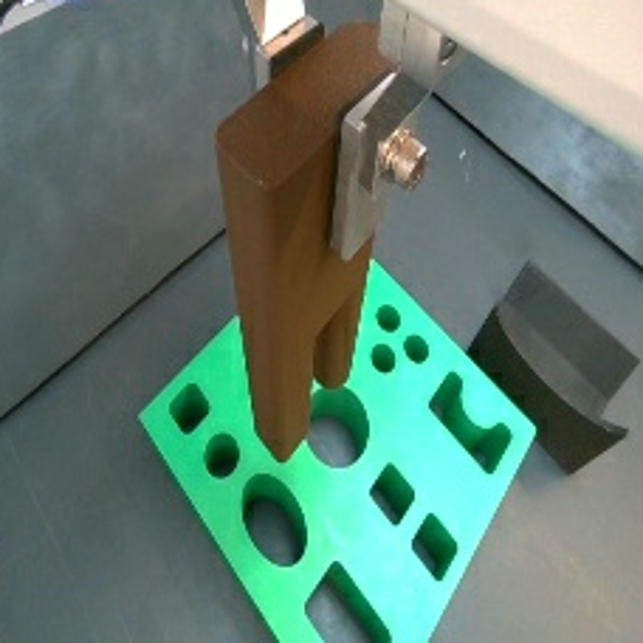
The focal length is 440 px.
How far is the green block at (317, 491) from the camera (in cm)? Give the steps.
Real size ≈ 23.2 cm
Opposite edges: (234, 572), (462, 353)
Size in pixels = √((462 − 234)² + (572 − 353)²) = 316 px
Distance from the camera = focal length × real size / size in pixels = 440 × 23.2 / 316 = 32.3 cm
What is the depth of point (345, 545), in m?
0.316
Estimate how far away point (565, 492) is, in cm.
39.2
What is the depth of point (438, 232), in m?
0.516
